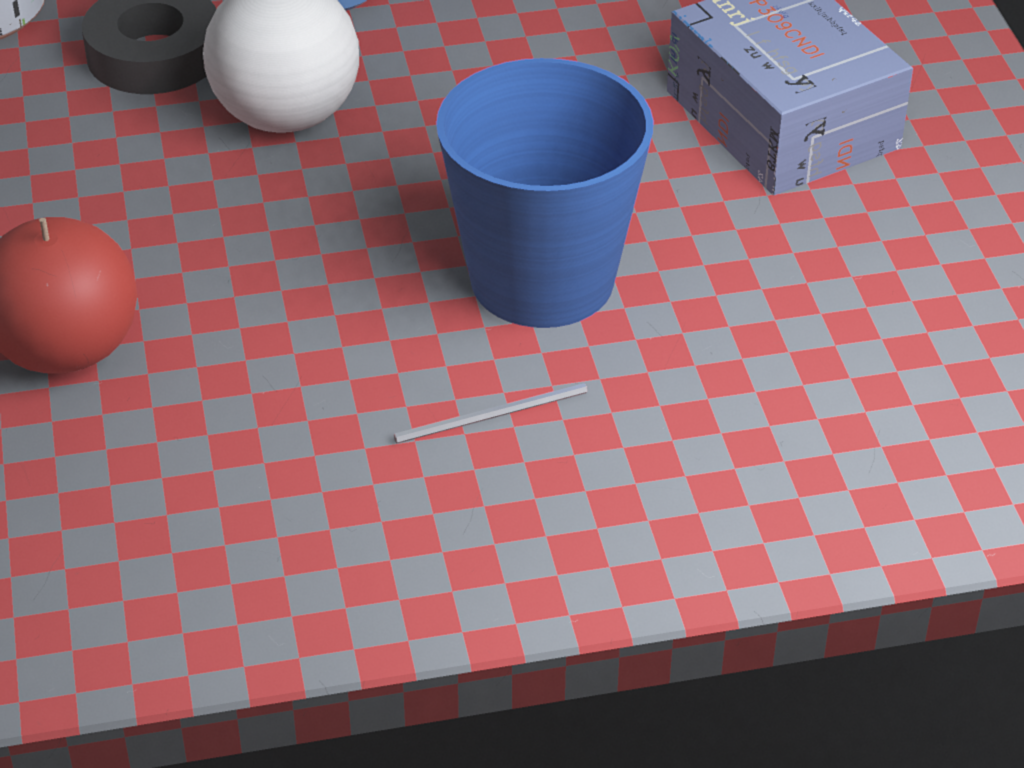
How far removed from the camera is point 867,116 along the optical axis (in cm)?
103.6

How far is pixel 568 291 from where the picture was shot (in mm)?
957

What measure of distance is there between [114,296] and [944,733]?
957mm

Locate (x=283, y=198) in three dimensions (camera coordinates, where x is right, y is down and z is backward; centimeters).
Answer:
(-10.4, -8.4, -103.6)

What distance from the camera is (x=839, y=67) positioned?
1030mm

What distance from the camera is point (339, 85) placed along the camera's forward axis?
1040 millimetres

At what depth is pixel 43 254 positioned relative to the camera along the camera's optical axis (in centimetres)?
91.6

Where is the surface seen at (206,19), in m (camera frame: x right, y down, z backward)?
(-0.148, -0.176, -1.105)

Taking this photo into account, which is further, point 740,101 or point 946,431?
point 740,101

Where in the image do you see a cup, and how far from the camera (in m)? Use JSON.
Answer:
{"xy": [544, 142], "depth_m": 0.989}

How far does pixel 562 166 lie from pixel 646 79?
128 mm

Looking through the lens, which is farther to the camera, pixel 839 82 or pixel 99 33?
pixel 99 33

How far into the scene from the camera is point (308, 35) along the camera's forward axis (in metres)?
1.023

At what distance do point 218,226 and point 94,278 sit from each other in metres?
0.114

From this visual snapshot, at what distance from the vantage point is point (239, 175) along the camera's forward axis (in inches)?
41.28

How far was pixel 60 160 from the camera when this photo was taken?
105.6 cm

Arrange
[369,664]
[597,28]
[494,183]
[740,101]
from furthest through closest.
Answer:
[597,28] > [740,101] > [494,183] > [369,664]

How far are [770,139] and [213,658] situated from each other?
357mm
